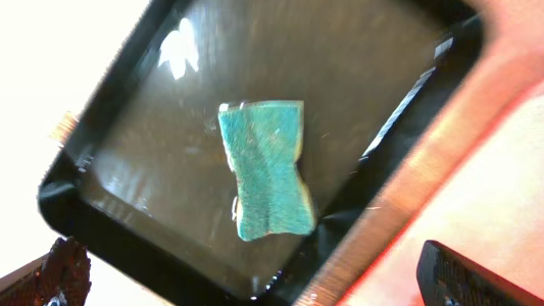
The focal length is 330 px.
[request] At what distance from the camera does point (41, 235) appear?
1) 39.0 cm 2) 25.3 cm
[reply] 2
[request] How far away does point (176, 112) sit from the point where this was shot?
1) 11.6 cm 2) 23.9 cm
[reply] 2
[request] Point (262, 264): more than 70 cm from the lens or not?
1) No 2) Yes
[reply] 1
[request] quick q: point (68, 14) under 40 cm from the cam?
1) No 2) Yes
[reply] 2
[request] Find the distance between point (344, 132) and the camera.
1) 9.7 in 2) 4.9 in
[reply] 1
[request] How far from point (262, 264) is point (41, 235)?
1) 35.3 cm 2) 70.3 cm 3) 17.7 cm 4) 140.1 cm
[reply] 3
